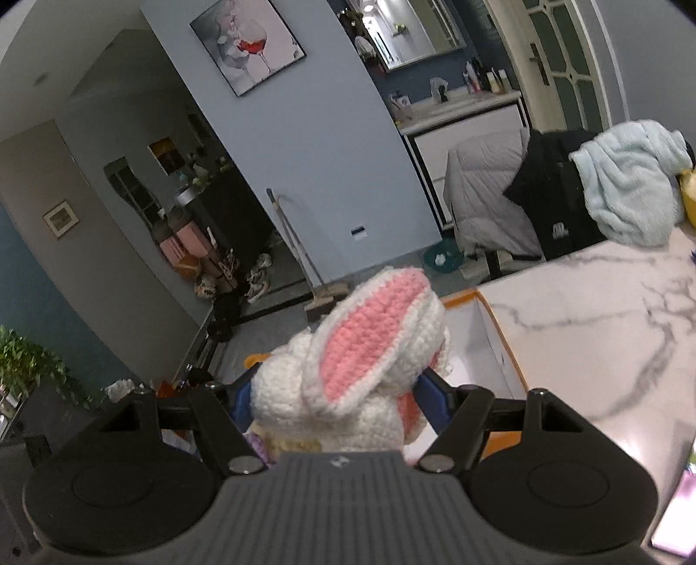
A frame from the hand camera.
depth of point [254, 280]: 283.0 centimeters
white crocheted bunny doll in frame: Yes
